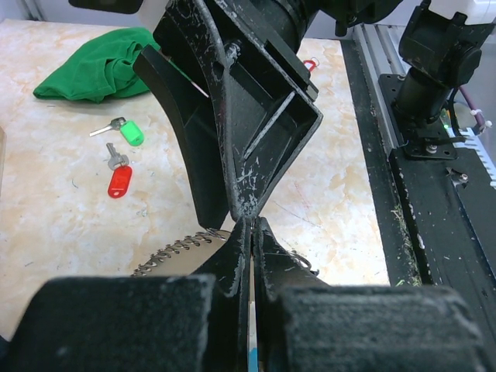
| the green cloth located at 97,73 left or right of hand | Left. |
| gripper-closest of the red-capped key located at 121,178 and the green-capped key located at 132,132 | The red-capped key. |
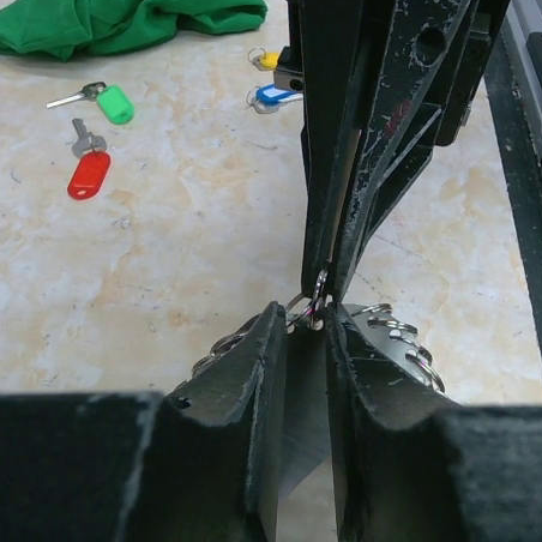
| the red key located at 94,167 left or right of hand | Left. |
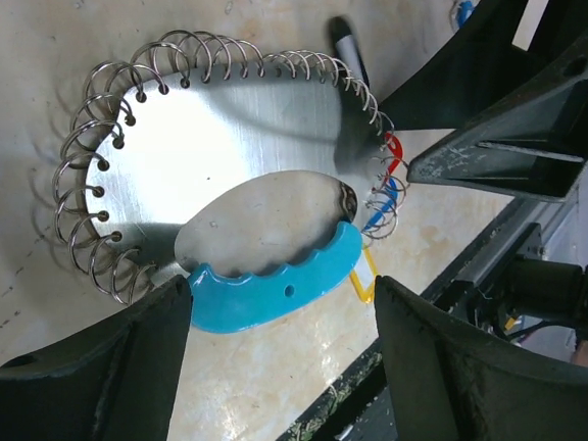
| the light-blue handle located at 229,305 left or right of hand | Left. |
